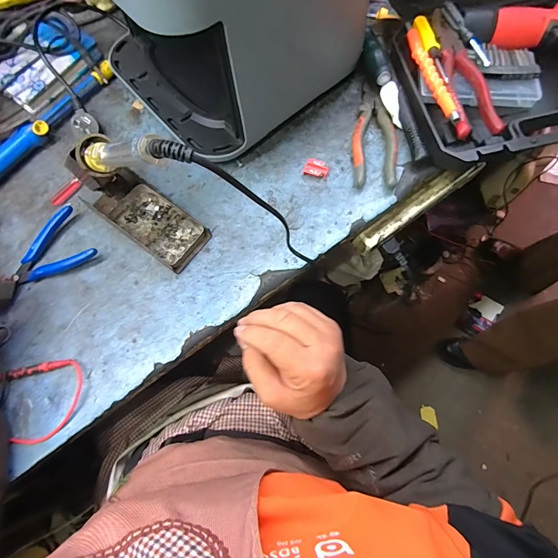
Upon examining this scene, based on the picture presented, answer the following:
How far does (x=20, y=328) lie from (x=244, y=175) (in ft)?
1.119

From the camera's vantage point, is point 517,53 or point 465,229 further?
point 465,229

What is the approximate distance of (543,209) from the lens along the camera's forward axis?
137.9 centimetres

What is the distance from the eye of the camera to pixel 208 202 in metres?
0.469

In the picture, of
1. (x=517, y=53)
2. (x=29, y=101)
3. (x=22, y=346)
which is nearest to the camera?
(x=22, y=346)

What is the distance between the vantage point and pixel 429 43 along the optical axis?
1.511ft

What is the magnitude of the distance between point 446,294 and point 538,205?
56.7cm

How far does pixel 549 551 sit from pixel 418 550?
18.1 centimetres

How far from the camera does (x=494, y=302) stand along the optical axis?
1.233 metres

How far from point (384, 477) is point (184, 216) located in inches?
14.62

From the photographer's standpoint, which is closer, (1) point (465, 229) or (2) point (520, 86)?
(2) point (520, 86)

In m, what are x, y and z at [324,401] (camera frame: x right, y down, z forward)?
(0.042, 0.114, 0.324)

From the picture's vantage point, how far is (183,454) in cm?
37.9

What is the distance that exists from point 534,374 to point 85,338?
4.150ft

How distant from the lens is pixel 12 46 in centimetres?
54.4

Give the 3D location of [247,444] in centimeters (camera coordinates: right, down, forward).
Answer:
(-3.6, 19.1, 40.1)

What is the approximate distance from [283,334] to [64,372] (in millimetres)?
277

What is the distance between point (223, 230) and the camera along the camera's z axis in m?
0.455

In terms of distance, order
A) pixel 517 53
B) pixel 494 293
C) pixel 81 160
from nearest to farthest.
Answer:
pixel 81 160, pixel 517 53, pixel 494 293

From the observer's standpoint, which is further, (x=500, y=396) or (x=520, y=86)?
(x=500, y=396)

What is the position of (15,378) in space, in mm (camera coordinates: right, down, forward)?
(-305, 115, 404)

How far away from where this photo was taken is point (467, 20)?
1.550 feet

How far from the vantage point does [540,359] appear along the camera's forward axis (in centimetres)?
88.8
